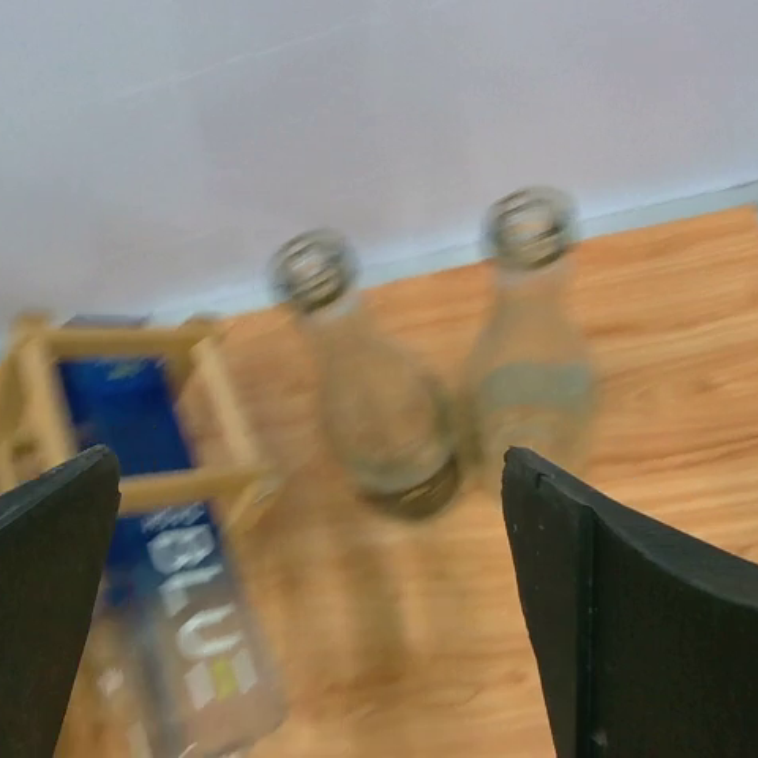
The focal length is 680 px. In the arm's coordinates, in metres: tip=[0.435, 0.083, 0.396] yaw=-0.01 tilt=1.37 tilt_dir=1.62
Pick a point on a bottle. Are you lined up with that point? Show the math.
Bottle: pixel (382, 398)
Spot straight below the gripper: (467, 654)
Offset right in the image: about -0.016 m
Offset up in the image: about 0.103 m
Image right, in the arm's axes = (cos(yaw), sin(yaw)) = (cos(-0.01), sin(-0.01)) = (1.000, -0.010)
Image up, in the arm's axes = (-sin(yaw), cos(yaw)) = (0.010, 1.000)
Move = offset right * image right + offset up * image up = -0.016 * (1.000, -0.010) + 0.103 * (0.010, 1.000) = (-0.015, 0.103) m
Target = tip + move = (0.435, 0.083) + (-0.015, 0.103) = (0.420, 0.186) m
Length of the move = sqrt((-0.015)^2 + 0.103^2) = 0.104 m
Lined up (within 0.02 m)? 0.104 >= 0.02, so no
